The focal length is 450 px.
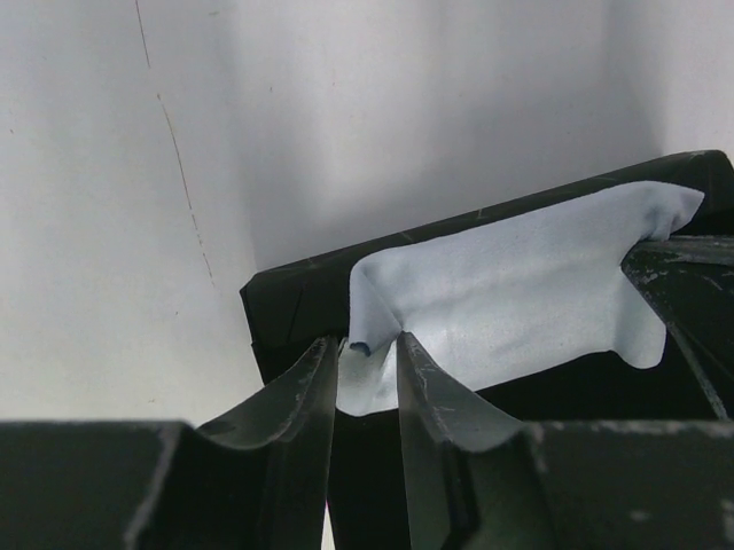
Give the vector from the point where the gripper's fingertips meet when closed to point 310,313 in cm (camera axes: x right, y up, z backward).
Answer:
(-1.8, 0.7, 0.6)

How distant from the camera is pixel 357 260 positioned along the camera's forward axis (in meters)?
0.155

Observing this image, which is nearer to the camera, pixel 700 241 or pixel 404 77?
pixel 700 241

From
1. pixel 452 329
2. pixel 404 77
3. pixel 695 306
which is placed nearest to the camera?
pixel 695 306

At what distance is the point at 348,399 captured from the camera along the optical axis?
177 millimetres

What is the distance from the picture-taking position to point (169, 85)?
0.492 ft

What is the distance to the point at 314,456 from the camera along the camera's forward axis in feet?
0.289

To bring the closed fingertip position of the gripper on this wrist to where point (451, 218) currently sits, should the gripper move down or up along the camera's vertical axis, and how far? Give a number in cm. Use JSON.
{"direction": "up", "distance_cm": 4.0}

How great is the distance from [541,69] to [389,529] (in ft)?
0.621

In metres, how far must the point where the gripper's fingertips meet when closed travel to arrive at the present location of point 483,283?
0.050

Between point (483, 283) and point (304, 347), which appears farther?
point (483, 283)

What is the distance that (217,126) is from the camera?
0.154 meters

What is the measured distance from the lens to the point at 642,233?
0.151 metres

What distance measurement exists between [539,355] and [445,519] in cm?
14.1

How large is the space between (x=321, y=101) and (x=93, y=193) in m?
0.086

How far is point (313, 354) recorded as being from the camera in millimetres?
119

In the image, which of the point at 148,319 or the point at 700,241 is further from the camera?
the point at 148,319

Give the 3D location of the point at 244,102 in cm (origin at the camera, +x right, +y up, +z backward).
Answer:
(-4.3, 6.1, -15.3)

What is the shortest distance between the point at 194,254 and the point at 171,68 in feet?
0.208

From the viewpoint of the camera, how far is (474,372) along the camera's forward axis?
189 mm

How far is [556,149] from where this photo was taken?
166 mm

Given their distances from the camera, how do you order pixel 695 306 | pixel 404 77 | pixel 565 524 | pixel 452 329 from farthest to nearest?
pixel 452 329
pixel 404 77
pixel 695 306
pixel 565 524

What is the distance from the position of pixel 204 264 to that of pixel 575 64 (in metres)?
0.153

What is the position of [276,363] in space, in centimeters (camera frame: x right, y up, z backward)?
(-3.1, -2.8, -14.6)

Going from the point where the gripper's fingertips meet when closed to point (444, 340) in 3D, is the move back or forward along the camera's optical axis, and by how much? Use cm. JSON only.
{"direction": "forward", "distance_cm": 3.3}

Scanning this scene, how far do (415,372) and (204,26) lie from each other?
132 millimetres

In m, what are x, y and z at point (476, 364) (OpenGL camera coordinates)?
(0.044, -0.036, -0.188)
